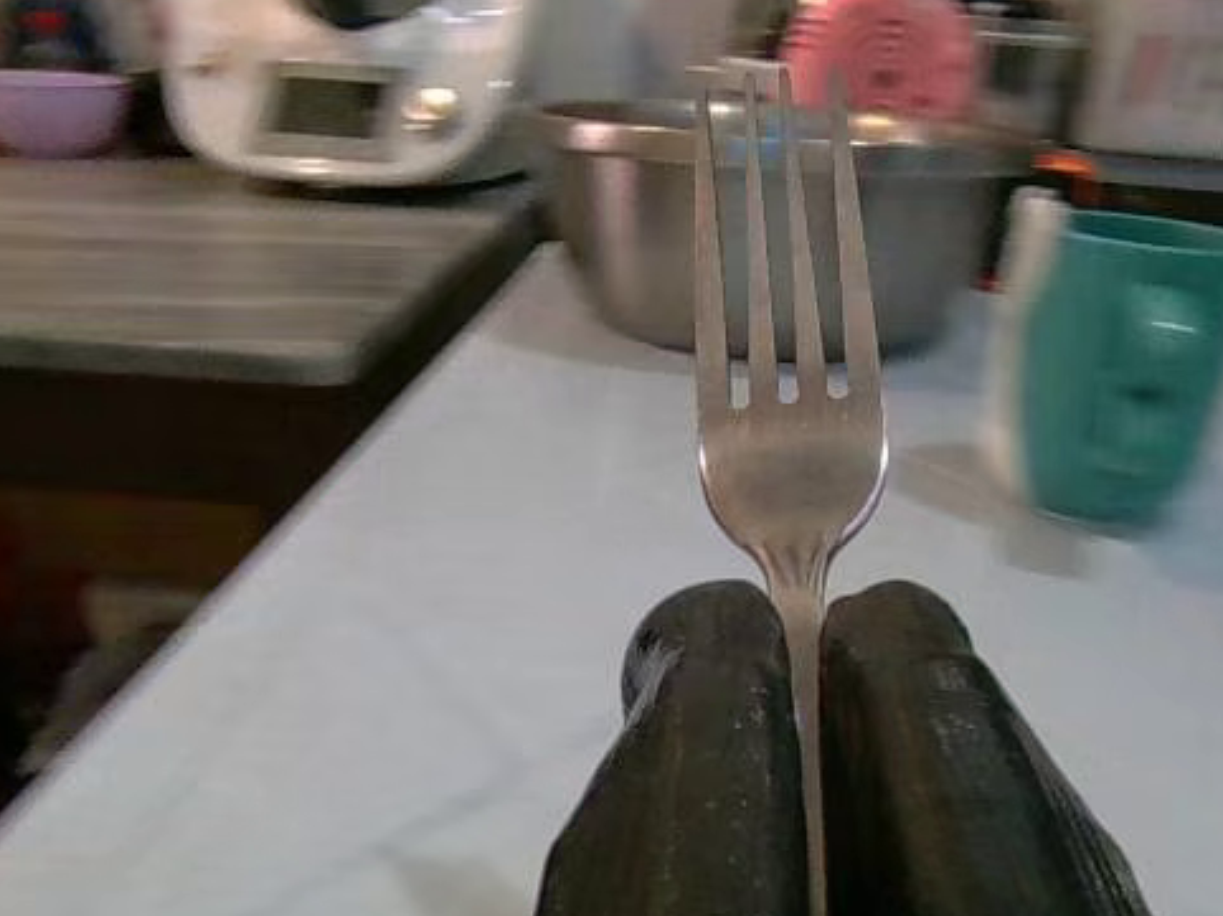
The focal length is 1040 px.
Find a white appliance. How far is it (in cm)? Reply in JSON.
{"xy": [315, 79], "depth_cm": 81.9}
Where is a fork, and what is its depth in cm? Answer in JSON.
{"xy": [795, 465], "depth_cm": 12.2}
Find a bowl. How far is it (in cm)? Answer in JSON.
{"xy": [44, 115], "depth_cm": 90.6}
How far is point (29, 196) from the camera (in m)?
0.773
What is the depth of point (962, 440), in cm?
42.1
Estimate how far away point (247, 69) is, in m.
0.826
